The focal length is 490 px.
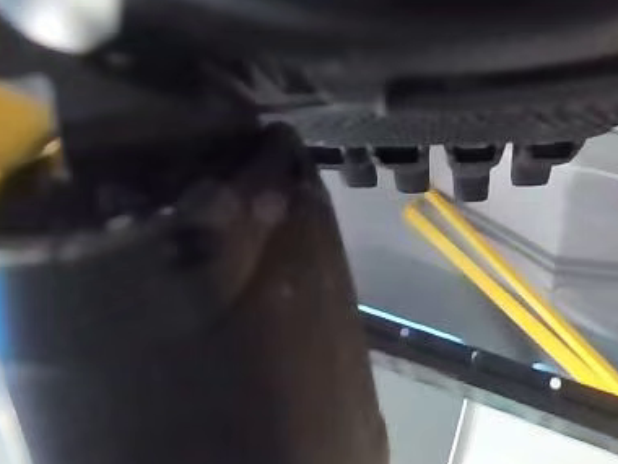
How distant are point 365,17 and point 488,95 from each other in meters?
0.017

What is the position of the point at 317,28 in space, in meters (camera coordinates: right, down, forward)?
(0.001, -0.022, 0.052)

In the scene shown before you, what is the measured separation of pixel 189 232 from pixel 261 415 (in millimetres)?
23

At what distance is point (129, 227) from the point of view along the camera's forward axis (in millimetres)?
50

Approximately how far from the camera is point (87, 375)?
5.5 cm

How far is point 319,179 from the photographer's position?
64mm

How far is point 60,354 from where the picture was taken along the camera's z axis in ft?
0.179

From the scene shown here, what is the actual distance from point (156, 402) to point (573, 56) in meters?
0.059

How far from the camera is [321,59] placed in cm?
5.5

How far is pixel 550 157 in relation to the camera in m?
0.102

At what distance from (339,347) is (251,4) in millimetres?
42

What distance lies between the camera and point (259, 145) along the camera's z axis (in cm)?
5.8

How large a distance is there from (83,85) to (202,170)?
0.016m

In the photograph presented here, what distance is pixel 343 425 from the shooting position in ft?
0.217

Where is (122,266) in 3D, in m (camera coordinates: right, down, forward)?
(-0.017, 0.003, 0.051)

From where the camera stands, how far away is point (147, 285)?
0.052 meters

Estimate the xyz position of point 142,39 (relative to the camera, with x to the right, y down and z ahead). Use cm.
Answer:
(-1.7, -2.0, 5.6)

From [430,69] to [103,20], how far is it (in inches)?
1.36
